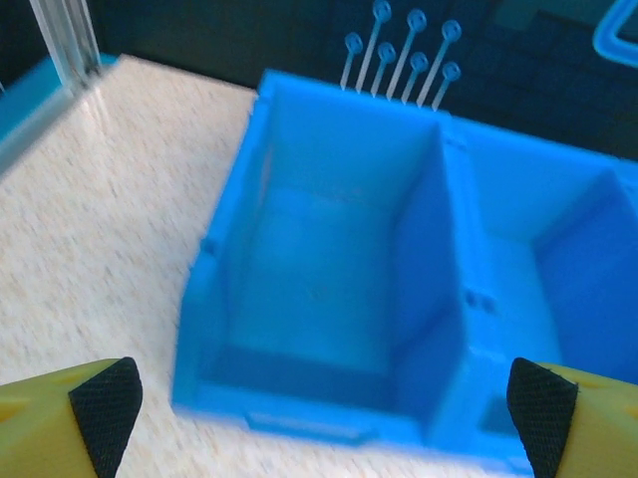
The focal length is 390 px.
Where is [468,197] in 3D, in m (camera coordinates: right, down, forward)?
(0.100, -0.027, 0.260)

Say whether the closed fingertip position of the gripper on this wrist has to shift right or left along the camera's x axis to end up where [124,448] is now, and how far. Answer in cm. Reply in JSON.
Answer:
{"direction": "left", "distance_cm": 4.6}

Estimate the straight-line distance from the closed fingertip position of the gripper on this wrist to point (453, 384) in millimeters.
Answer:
131

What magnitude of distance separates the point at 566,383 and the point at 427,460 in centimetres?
22.6

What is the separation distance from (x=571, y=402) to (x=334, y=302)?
249mm

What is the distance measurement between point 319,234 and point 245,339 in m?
0.117

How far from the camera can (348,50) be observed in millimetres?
425

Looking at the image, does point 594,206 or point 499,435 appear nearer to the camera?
point 499,435

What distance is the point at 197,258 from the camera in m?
0.192

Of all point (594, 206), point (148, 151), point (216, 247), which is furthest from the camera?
point (148, 151)

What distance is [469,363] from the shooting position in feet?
0.625

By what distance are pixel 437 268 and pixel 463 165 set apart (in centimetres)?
8.3

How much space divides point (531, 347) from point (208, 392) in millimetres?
270

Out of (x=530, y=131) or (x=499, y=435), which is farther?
(x=530, y=131)

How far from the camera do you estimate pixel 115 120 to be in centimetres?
39.7

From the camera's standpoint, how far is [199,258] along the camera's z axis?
0.193 m

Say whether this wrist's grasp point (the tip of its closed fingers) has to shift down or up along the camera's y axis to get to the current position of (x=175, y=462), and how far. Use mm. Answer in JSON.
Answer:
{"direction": "down", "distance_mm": 102}

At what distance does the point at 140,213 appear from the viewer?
33.5cm

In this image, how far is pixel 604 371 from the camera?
29.9 centimetres

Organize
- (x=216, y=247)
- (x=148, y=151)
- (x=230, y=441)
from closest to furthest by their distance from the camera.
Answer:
(x=216, y=247) < (x=230, y=441) < (x=148, y=151)

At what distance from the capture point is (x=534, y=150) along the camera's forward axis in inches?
12.43

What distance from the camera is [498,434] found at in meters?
0.227

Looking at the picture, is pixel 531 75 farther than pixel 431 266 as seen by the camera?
Yes

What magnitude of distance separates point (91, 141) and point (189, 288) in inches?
10.90

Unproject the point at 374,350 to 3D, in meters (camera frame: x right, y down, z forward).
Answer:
(0.043, 0.086, 0.298)

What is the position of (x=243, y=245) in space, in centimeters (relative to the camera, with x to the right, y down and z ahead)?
(-5.4, 0.5, 27.9)

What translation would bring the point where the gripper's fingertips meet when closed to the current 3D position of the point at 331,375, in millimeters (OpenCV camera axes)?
(8, 65, 187)
